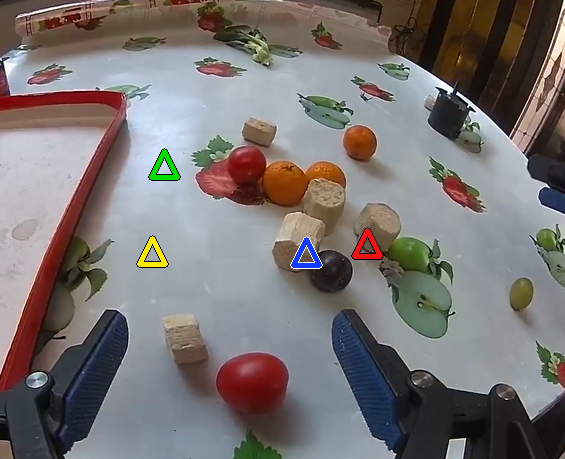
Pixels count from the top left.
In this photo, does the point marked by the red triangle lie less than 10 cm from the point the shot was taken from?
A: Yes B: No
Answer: B
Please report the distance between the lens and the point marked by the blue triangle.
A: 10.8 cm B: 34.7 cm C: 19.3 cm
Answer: C
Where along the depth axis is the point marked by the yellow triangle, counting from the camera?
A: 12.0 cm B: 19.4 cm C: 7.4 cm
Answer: B
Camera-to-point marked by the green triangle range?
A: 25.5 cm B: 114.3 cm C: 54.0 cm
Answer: A
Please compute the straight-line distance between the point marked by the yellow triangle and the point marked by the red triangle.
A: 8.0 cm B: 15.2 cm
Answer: B
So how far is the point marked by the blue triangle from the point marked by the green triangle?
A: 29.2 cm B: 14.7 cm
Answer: B
